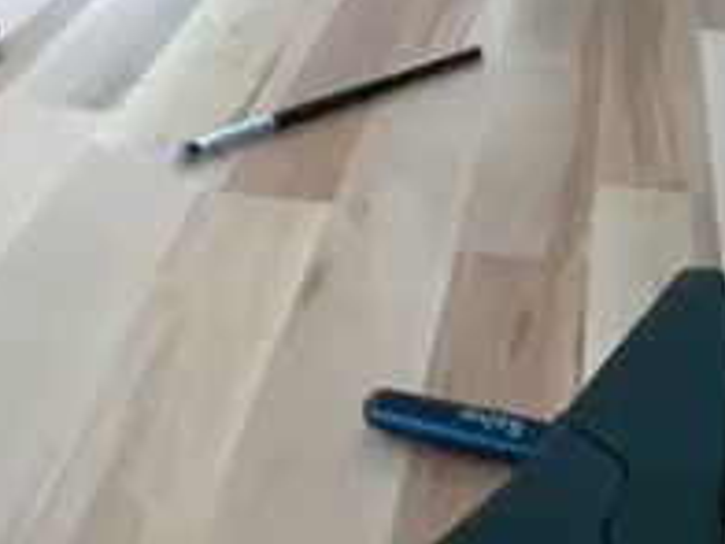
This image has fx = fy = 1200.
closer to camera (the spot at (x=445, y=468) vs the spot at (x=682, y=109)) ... spot at (x=445, y=468)
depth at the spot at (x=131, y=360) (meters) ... 0.355
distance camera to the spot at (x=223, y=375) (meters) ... 0.349
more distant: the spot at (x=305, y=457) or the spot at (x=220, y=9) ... spot at (x=220, y=9)
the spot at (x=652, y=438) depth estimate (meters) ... 0.072
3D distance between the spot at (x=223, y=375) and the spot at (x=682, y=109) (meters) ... 0.225
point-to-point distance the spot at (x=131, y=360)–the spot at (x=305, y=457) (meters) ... 0.062
